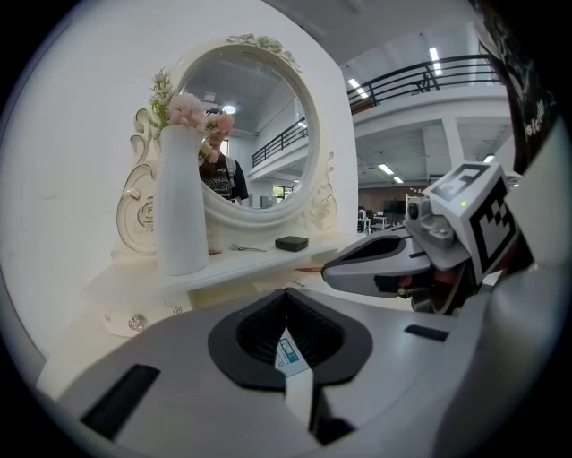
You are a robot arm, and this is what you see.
Question: how far between the surface at [299, 201] and the surface at [288, 335]
[a] 34.5 centimetres
[b] 8.0 centimetres
[c] 3.8 centimetres
[d] 16.6 centimetres
Answer: a

Question: From where this photo was taken, how far away is the surface at [277, 254]?
[a] 14.4 centimetres
[b] 3.5 centimetres
[c] 7.1 centimetres
[d] 29.2 centimetres
Answer: d

Question: How far from the camera would you say the surface at [288, 335] is?
[a] 17.2 centimetres
[b] 6.7 centimetres
[c] 10.7 centimetres
Answer: a

Question: From this vantage point, how far off is the surface at [209, 123]?
[a] 10.7 centimetres
[b] 18.6 centimetres
Answer: b

Question: what is distance of the surface at [299, 201] to the camera
[a] 41.1 centimetres
[b] 84.1 centimetres
Answer: a

Question: Next: the surface at [382, 190] or the surface at [340, 238], which is closer to the camera?
[a] the surface at [382, 190]
[b] the surface at [340, 238]
Answer: b

Question: Would you say the surface at [256, 118] sits under 200 centimetres away from the camera?
[a] Yes
[b] No
Answer: b

